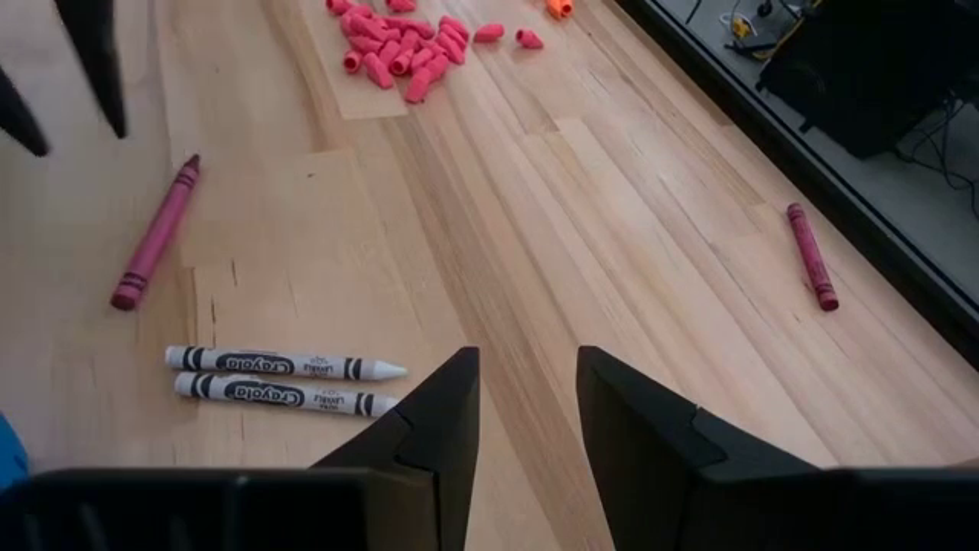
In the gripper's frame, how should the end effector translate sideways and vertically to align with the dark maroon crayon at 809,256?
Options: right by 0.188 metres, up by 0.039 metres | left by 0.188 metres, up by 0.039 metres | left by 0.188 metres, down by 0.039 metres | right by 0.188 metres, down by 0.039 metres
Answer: right by 0.188 metres, down by 0.039 metres
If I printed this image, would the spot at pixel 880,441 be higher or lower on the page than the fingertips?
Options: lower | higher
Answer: lower
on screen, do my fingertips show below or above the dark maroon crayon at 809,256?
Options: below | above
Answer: below
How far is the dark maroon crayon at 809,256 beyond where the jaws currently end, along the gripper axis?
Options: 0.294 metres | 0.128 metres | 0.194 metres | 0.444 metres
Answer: 0.194 metres
